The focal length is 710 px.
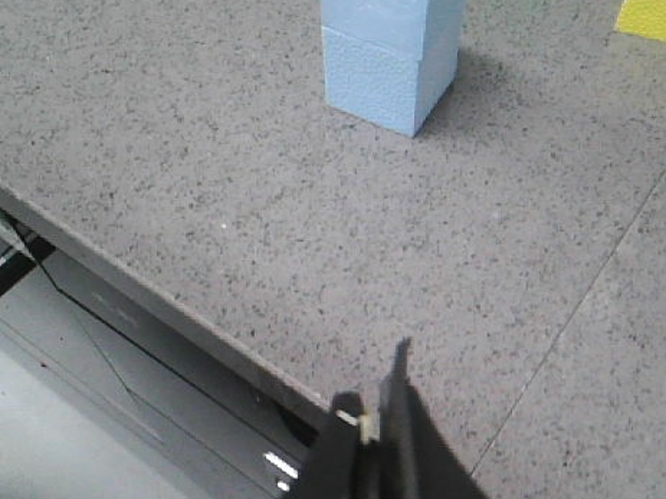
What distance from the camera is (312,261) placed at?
370mm

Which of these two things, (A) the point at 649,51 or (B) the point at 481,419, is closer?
(B) the point at 481,419

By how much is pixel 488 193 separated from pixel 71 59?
278 millimetres

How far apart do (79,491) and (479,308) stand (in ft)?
3.187

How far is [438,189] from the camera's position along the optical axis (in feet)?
1.294

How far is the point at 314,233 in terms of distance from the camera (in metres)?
0.380

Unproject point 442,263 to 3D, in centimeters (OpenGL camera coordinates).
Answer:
(5.7, -0.7, -36.6)

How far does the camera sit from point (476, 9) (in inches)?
18.97

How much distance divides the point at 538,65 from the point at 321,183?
0.546 ft

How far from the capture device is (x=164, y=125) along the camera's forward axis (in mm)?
428

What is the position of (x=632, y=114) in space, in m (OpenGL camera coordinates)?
(0.180, 0.081, -0.422)

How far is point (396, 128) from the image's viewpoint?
0.417 meters

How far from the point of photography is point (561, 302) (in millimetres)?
351

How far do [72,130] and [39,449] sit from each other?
2.932 feet

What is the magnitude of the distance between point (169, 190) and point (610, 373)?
250 mm

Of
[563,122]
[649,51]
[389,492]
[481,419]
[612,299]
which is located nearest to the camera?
[389,492]

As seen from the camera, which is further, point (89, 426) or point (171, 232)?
point (89, 426)

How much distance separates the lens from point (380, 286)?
0.360 m

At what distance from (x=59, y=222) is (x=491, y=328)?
0.235 meters

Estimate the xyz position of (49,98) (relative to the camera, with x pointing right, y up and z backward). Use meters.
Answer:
(-0.172, 0.092, -0.443)

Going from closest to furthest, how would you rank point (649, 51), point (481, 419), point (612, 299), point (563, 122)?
1. point (481, 419)
2. point (612, 299)
3. point (563, 122)
4. point (649, 51)

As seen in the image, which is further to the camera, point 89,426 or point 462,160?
point 89,426

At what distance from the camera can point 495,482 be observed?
303 millimetres
